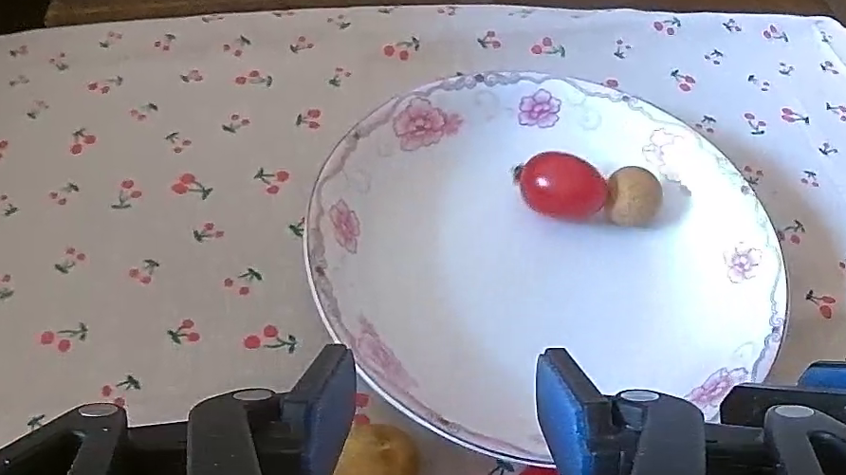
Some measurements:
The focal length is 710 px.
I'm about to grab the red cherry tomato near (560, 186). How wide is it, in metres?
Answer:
0.026 metres
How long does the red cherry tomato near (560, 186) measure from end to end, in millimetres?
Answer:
38 millimetres
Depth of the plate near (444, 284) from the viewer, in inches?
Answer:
10.6 inches
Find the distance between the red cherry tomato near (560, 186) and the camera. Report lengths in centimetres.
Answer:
28.4 centimetres
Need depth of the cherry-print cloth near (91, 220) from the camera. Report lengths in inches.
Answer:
10.9 inches
